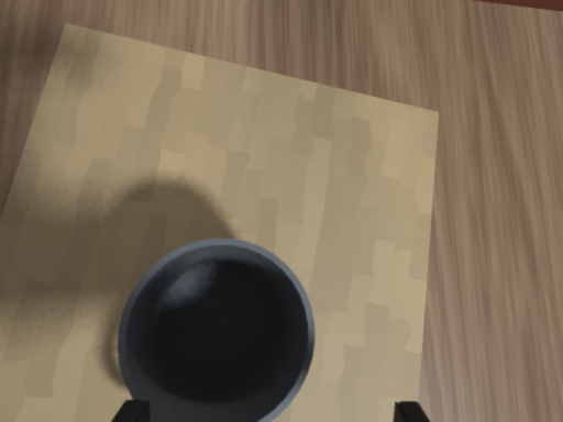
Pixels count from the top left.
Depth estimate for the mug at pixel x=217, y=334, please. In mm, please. Approximately 254 millimetres.
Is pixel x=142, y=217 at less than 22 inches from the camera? Yes.
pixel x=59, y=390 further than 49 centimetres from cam No.
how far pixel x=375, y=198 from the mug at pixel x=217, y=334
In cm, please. Approximately 16 centimetres.
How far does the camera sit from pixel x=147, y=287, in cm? Approximately 17 centimetres.
